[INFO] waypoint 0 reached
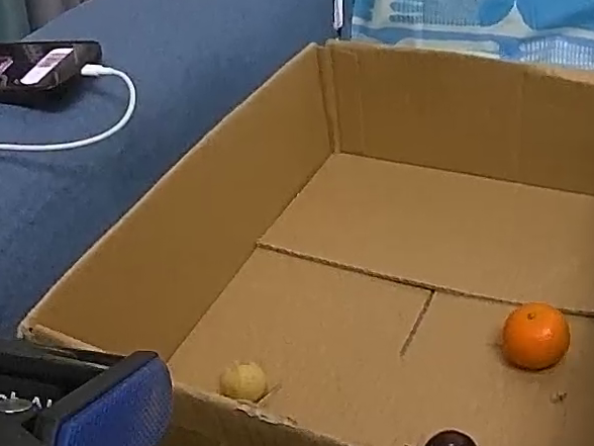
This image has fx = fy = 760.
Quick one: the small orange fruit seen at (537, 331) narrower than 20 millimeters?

no

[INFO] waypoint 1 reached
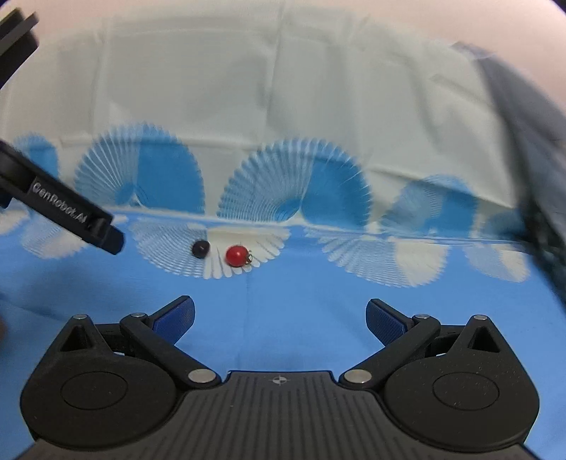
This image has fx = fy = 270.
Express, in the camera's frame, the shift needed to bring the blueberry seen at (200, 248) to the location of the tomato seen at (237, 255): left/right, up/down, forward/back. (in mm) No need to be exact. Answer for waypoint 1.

right: 57 millimeters, down: 9 millimeters, back: 6 millimeters

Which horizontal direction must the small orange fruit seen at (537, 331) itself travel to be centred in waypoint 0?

left

